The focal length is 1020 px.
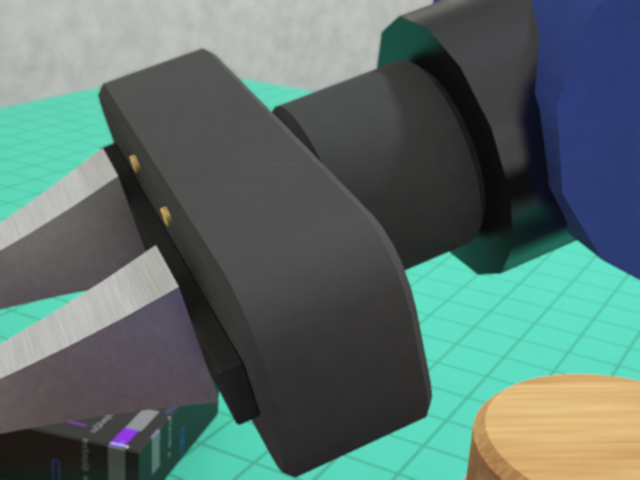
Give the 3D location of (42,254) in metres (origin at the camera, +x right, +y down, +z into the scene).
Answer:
(-0.079, 0.004, 0.290)

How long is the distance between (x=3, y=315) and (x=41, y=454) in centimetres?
18.0

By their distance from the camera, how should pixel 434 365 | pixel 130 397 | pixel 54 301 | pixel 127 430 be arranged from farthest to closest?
pixel 54 301, pixel 434 365, pixel 127 430, pixel 130 397

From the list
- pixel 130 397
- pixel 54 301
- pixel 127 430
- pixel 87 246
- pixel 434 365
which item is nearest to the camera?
pixel 130 397

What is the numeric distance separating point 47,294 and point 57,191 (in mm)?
30

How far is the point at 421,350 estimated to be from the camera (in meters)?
0.228

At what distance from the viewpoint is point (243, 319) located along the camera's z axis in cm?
21.1

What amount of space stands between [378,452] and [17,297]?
0.219m

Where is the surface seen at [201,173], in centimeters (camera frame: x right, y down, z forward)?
(-3.0, -1.7, 25.5)

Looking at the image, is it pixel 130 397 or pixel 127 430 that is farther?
pixel 127 430

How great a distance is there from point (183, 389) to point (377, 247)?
6.6 centimetres

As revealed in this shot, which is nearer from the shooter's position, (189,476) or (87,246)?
(87,246)

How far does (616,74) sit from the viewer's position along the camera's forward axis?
25.2 centimetres

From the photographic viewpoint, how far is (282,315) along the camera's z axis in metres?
0.212

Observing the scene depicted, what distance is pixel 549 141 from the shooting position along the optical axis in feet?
0.858

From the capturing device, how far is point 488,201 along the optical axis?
0.280m

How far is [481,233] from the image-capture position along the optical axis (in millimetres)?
294

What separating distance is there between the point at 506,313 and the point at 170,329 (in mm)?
412

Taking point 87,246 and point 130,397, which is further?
point 87,246

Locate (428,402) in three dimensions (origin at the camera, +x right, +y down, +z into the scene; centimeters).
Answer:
(2.5, 3.8, 23.6)

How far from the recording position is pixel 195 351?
0.246 m

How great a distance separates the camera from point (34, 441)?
41.2 centimetres

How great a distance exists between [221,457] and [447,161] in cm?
22.8
